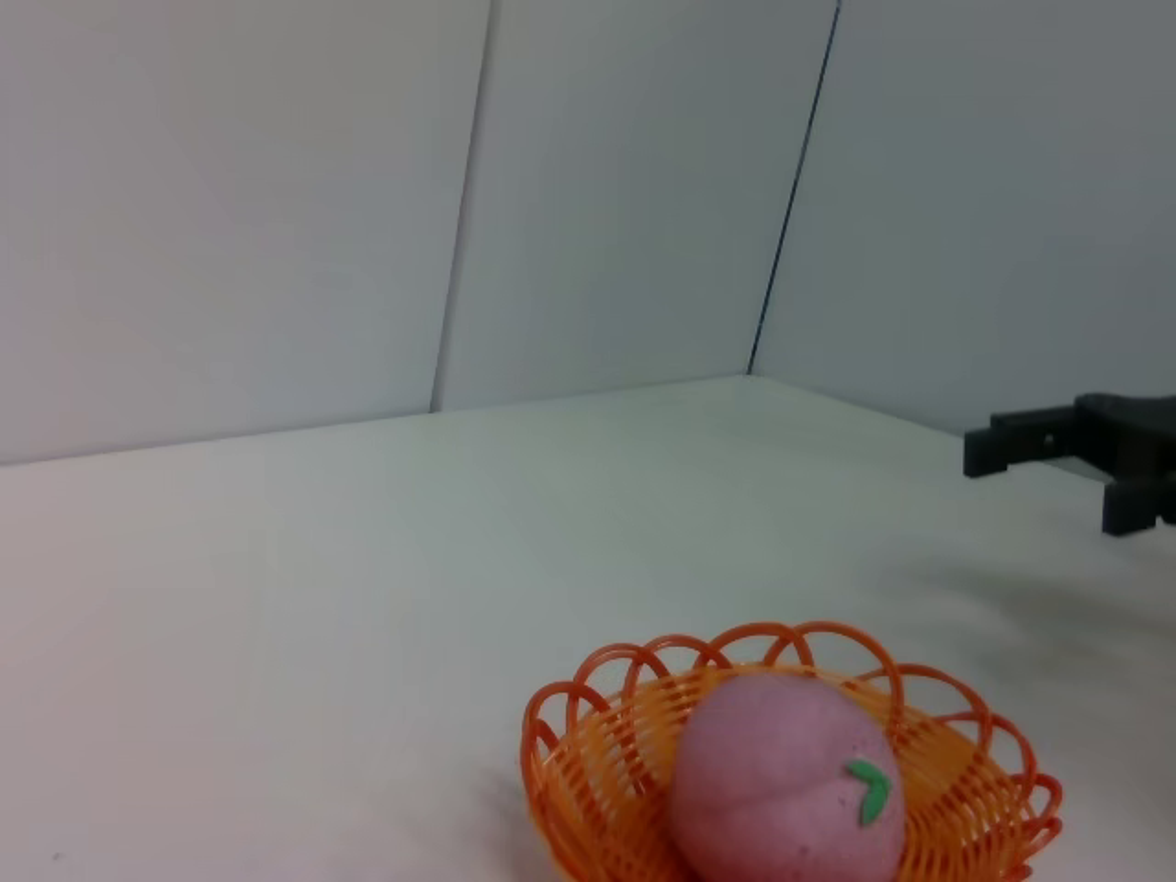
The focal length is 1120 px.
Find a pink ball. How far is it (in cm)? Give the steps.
Pixel: (765, 798)
Opposite edges: (675, 778), (897, 778)
Apparent size = 897 − 675 = 222 px
Actual size ≈ 5.6 cm
Depth = focal length × actual size / apparent size = 1120 × 5.6 / 222 = 28.3 cm
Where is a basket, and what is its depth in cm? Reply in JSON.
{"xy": [982, 818], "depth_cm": 32.6}
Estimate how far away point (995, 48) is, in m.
0.79
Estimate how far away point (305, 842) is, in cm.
29.7
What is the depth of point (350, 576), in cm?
45.0
